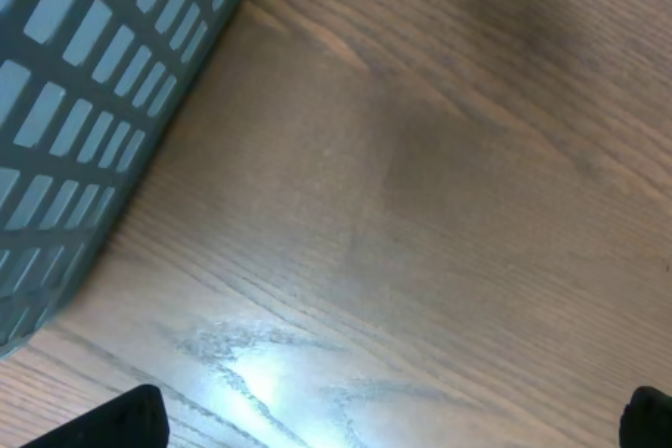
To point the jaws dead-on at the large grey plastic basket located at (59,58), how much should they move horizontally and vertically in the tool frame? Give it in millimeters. 123 mm left, 57 mm up
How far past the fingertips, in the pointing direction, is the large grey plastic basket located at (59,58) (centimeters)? About 11.8 cm
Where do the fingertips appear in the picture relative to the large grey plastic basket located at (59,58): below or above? Below
